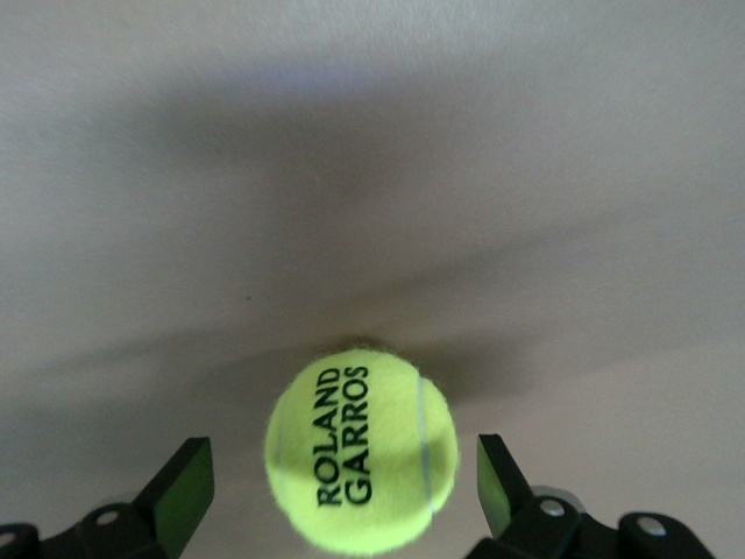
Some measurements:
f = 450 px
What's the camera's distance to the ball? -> 13.8 centimetres.
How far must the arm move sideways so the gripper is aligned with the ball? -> Right: 0.6 centimetres.
